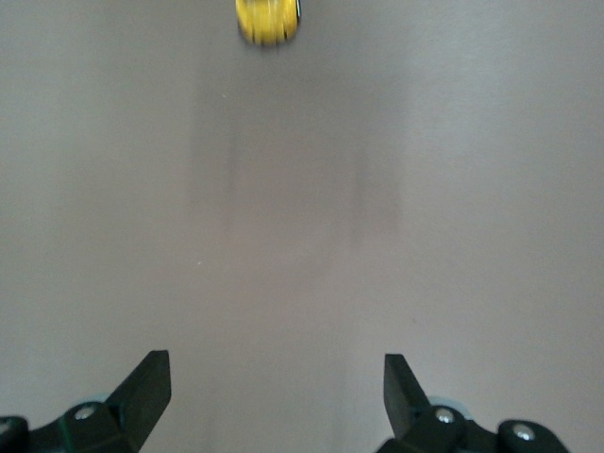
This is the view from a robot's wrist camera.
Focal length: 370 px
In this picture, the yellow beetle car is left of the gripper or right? left
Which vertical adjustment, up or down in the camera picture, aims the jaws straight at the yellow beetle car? up
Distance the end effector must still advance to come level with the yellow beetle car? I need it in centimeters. 12.8
